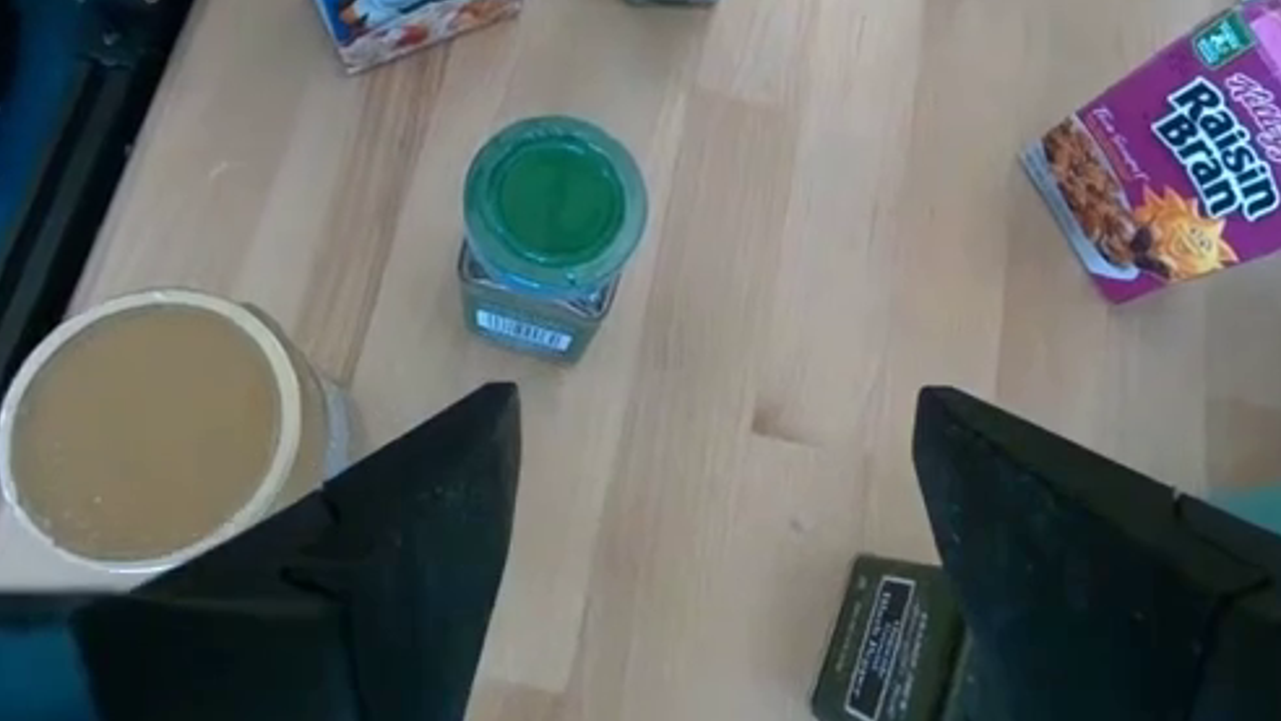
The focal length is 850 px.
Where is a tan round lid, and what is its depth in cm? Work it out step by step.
Location: (149, 435)
Edge pixels: (1, 430), (295, 430)
Apparent span = 295 - 1 = 294 px
Real span ~ 5.6 cm
Distance = focal length * real span / apparent span = 850 * 5.6 / 294 = 16.2 cm
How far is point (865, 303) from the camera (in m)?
0.327
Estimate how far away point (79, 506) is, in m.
0.167
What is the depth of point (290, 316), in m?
0.290
